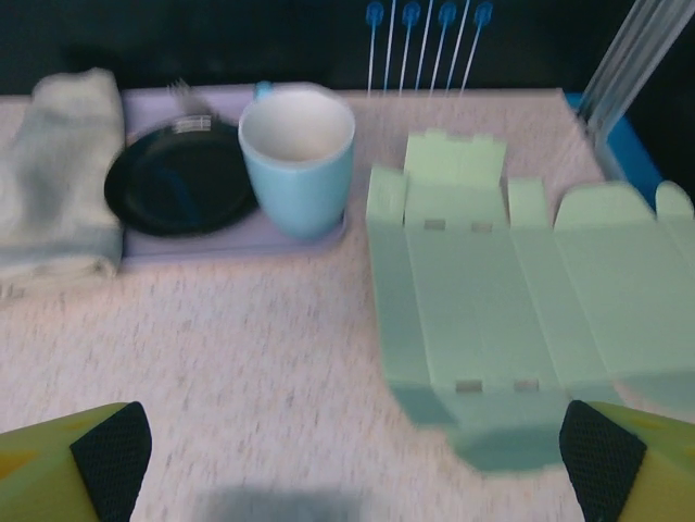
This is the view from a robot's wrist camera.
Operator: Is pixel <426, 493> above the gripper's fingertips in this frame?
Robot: No.
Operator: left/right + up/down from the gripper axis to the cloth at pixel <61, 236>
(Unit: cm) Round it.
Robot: Go 24 centimetres left and 6 centimetres down.
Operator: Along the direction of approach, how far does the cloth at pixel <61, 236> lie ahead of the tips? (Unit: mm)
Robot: Approximately 247 millimetres.
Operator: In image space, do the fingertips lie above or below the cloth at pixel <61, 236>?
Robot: In the picture, the fingertips are below the cloth at pixel <61, 236>.
